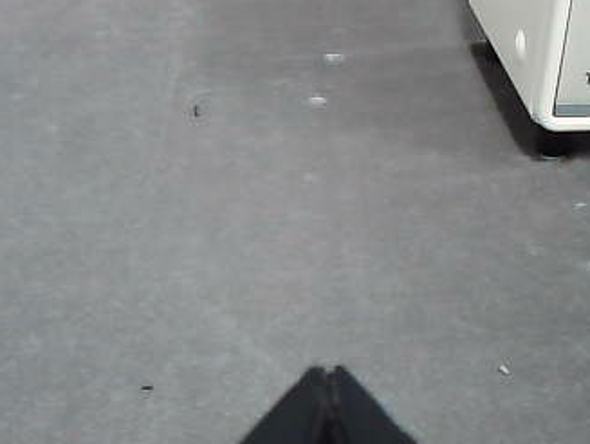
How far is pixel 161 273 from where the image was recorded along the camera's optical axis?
361 mm

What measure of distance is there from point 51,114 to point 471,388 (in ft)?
1.054

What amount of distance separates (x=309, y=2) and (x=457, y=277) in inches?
15.22

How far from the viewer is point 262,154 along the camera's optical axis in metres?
0.455

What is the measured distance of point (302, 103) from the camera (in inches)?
20.11

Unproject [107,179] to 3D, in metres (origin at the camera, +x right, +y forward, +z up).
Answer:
(-0.098, 0.433, 0.022)

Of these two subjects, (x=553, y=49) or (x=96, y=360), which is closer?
(x=96, y=360)

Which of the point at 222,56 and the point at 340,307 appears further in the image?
the point at 222,56

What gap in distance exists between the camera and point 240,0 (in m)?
0.684

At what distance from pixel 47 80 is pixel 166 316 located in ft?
0.893

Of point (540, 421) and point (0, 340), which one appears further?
point (0, 340)

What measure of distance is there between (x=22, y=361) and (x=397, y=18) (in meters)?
0.432

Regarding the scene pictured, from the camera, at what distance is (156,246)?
37.9cm

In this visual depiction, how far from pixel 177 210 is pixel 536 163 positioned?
0.193 metres

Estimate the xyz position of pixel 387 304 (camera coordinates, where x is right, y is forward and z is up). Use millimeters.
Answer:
(38, 340, -34)

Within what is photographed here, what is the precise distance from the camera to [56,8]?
2.207 feet

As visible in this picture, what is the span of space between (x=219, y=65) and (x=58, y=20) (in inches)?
6.36

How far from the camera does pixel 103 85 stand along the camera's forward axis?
0.540 meters

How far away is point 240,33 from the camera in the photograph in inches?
24.42

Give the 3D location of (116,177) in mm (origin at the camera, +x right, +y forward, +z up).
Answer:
(-94, 435, 23)

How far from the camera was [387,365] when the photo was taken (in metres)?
0.308

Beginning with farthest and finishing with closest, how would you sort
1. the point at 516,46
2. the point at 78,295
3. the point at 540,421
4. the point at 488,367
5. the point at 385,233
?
1. the point at 516,46
2. the point at 385,233
3. the point at 78,295
4. the point at 488,367
5. the point at 540,421

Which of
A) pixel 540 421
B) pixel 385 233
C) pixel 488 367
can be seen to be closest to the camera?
pixel 540 421
